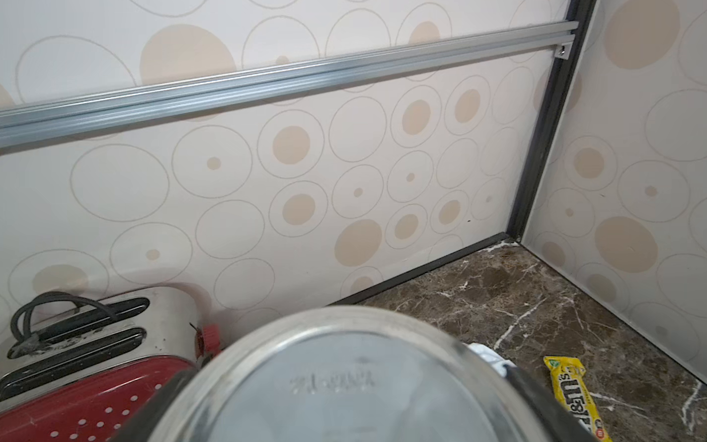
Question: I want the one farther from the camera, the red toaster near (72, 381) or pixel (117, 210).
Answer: Farther: pixel (117, 210)

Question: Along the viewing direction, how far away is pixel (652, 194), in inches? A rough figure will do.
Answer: Looks like 23 in.

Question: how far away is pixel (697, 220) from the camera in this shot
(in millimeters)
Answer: Maybe 537 mm.

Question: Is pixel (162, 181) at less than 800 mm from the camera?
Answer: yep

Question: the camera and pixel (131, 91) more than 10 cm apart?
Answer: yep

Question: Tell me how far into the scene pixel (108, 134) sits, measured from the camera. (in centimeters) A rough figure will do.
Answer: 38 cm from the camera.

